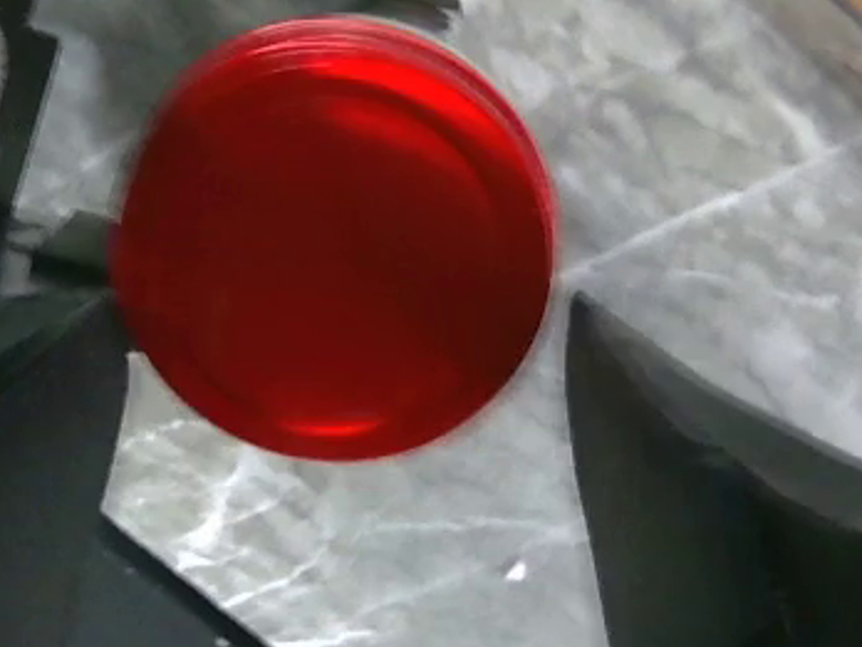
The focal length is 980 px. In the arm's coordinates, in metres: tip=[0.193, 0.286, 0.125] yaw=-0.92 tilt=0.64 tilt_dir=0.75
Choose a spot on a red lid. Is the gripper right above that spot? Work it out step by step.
Red lid: at (338, 234)
Where the gripper would land: (340, 324)
Error right in the picture ≈ 0.002 m
Error up in the picture ≈ 0.017 m
Picture right, in the arm's axes = (cos(yaw), sin(yaw)) = (cos(-0.92), sin(-0.92)) = (0.606, -0.796)
Picture up, in the arm's axes = (-sin(yaw), cos(yaw)) = (0.796, 0.606)
Move = error right × picture right + error up × picture up = 0.002 × (0.606, -0.796) + 0.017 × (0.796, 0.606) = (0.015, 0.009) m
Target = tip + move = (0.193, 0.286) + (0.015, 0.009) = (0.208, 0.295) m
Distance to move = √(0.015² + 0.009²) = 0.017 m
Lined up (within 0.02 m)? 0.017 < 0.02, so yes
